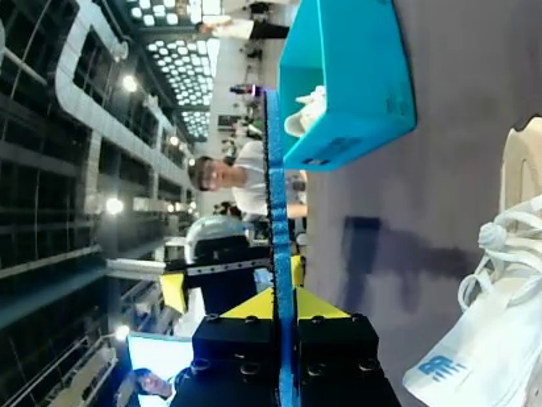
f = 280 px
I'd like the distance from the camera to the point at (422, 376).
103 millimeters
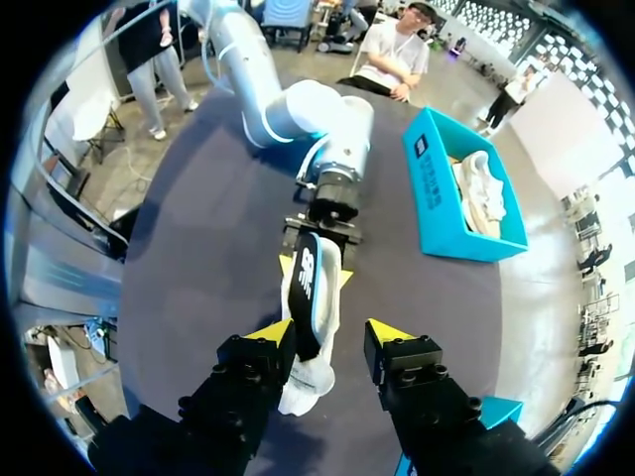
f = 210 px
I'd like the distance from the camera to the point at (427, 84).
2455 millimeters
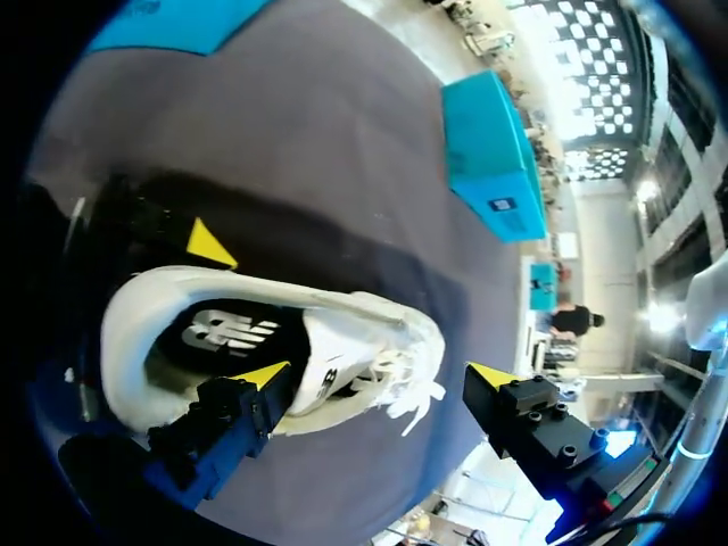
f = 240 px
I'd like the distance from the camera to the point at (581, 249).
4631 millimeters
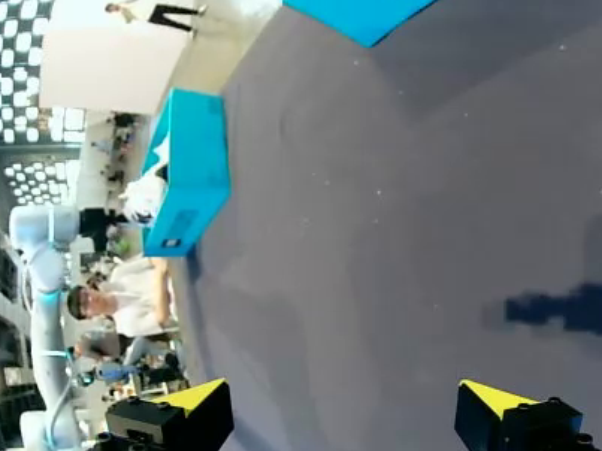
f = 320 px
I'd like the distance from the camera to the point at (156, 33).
4460 millimeters
